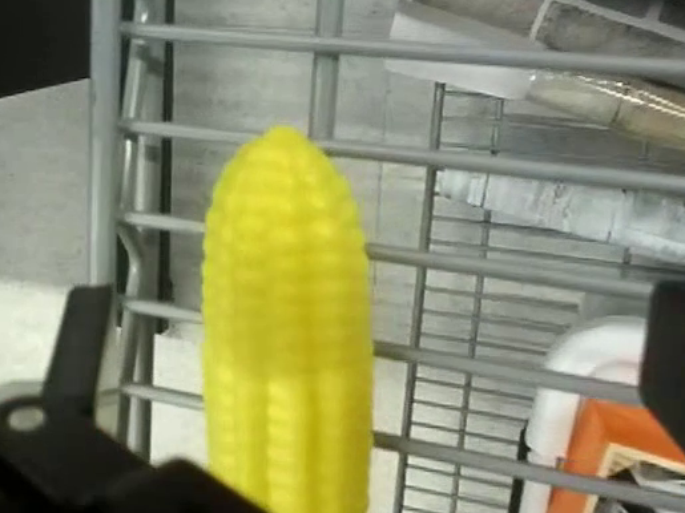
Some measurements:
Is the cob @ (287,326) nearer than 100 mm to the camera or not? (yes/no) No
What depth does the camera see the surface at (576,449) at? Approximately 612 mm
Is the surface at (222,97) nearer to the camera than the surface at (589,464), or the other way round? The surface at (589,464)
Does the surface at (326,338) lie beyond 89 mm of the camera? (yes/no) Yes
Report the depth value at the surface at (286,271). Approximately 173 mm
What is the depth value of the surface at (514,4)? Approximately 695 mm
How much distance separates the camera from the surface at (412,35)? Approximately 738 mm
How far from the surface at (222,97) is the cob @ (287,326)? Approximately 776 mm
